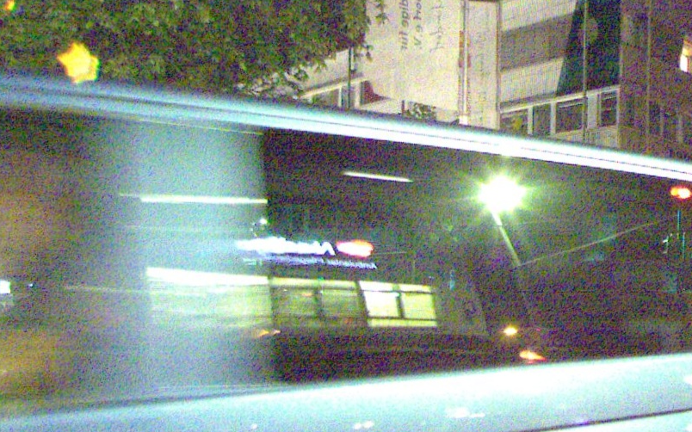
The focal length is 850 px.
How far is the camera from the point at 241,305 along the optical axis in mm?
2203

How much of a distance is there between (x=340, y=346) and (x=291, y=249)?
293 mm

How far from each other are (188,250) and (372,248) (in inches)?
20.3

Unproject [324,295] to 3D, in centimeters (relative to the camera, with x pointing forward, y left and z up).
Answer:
(200, 5, -18)

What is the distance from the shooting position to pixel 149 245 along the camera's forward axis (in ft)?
7.20

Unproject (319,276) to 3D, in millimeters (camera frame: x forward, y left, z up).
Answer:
(2040, 55, -139)

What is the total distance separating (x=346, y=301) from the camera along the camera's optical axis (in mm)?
2065

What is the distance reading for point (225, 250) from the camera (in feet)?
7.43

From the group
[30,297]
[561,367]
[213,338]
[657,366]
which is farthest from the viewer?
[657,366]

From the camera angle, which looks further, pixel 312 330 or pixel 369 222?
pixel 369 222

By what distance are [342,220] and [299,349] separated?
33 cm

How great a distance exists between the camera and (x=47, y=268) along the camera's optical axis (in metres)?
1.80

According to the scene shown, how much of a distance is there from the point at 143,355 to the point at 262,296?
0.32 metres

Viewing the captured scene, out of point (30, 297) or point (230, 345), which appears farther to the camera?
point (230, 345)

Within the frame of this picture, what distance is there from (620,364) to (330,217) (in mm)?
982

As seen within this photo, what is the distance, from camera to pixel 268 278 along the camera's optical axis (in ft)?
7.45

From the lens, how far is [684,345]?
105 inches

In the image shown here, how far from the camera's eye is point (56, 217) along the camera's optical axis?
6.18 feet

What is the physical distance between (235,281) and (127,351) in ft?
1.13

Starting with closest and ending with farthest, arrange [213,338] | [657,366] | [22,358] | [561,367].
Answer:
[22,358]
[213,338]
[561,367]
[657,366]

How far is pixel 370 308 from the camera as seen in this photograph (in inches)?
84.1

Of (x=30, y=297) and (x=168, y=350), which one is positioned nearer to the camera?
(x=30, y=297)

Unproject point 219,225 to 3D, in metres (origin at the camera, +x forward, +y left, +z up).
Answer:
(2.39, 0.32, -0.03)
